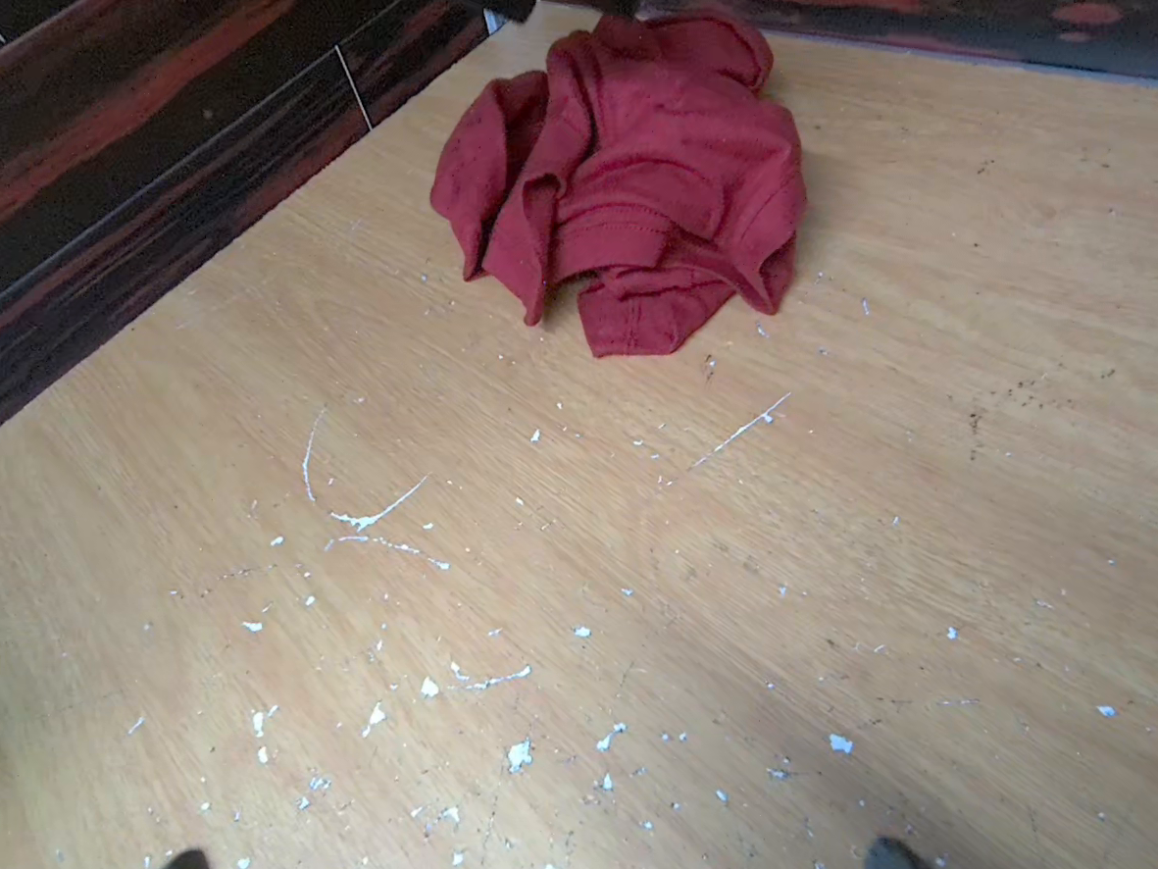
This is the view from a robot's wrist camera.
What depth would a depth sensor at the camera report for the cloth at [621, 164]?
The camera is 37.4 centimeters from the cloth at [621, 164].
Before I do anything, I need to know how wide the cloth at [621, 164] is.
19.0 centimeters or so.
